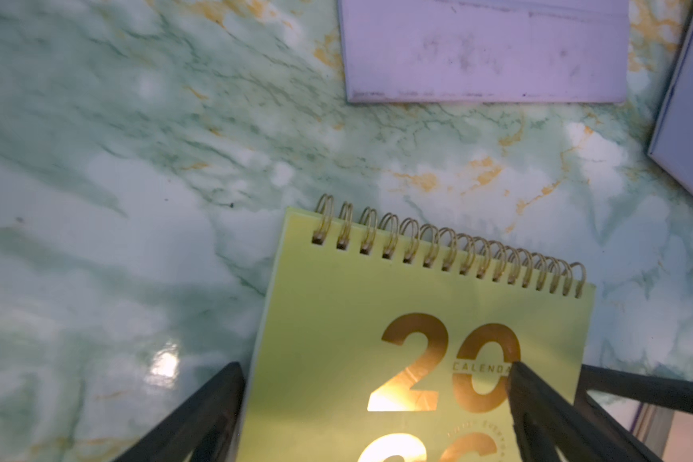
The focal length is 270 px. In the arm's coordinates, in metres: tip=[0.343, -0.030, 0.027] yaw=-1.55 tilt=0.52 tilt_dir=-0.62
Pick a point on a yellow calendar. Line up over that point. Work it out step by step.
Yellow calendar: pixel (406, 310)
Where the gripper would land: (362, 361)
Gap right in the image ≈ 0.018 m
Gap up in the image ≈ 0.018 m
Image right, in the arm's axes = (cos(yaw), sin(yaw)) = (cos(-1.55), sin(-1.55)) = (0.021, -1.000)
Image up, in the arm's axes = (-sin(yaw), cos(yaw)) = (1.000, 0.021)
Move = gap right × image right + gap up × image up = 0.018 × (0.021, -1.000) + 0.018 × (1.000, 0.021) = (0.018, -0.018) m
Target = tip + move = (0.343, -0.030) + (0.018, -0.018) = (0.361, -0.048) m
Length of the move = √(0.018² + (-0.018)²) = 0.025 m
Lined up to begin with (within 0.02 m)? 0.025 ≥ 0.02, so no
